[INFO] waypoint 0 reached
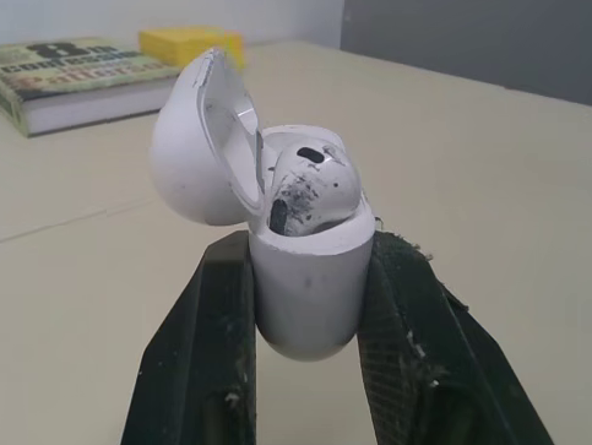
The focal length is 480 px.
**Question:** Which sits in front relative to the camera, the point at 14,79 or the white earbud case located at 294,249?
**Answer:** white earbud case located at 294,249

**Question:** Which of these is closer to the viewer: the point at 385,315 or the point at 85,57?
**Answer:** point at 385,315

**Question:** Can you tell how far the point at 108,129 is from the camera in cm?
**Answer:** 41.5

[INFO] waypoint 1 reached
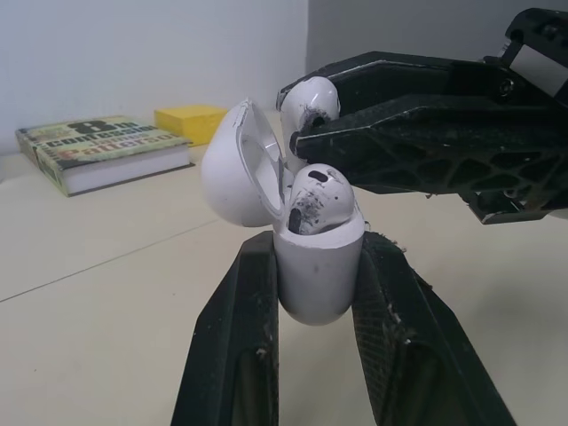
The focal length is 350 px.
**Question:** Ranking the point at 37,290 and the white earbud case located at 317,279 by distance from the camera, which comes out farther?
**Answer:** point at 37,290

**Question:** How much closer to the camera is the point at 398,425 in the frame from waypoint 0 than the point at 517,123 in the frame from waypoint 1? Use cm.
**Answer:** 2.3

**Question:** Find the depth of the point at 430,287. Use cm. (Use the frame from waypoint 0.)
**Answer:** 7.1

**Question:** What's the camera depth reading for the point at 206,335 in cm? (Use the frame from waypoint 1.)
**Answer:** 6.2

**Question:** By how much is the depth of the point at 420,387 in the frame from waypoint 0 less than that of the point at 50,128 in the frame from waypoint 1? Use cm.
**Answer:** 45.7

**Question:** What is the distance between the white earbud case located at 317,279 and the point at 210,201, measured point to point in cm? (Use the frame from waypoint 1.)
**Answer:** 2.8

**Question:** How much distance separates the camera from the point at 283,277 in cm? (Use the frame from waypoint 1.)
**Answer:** 7.9

